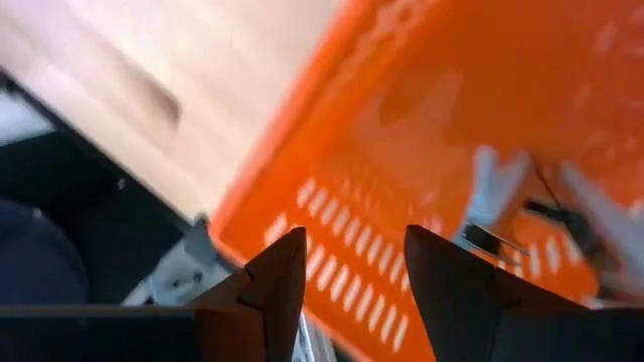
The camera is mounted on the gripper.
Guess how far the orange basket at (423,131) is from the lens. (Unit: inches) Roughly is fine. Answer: ~5 inches.
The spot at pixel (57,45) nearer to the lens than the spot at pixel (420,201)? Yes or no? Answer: No.
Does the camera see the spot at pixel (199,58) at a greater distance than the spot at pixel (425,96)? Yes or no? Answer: Yes.
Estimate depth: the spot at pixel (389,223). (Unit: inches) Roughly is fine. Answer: ~6 inches.
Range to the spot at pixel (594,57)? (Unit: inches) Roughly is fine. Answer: ~4 inches.
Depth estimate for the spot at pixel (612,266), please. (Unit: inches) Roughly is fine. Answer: ~4 inches.
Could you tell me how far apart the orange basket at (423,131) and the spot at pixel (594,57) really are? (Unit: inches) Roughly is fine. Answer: ~2 inches.
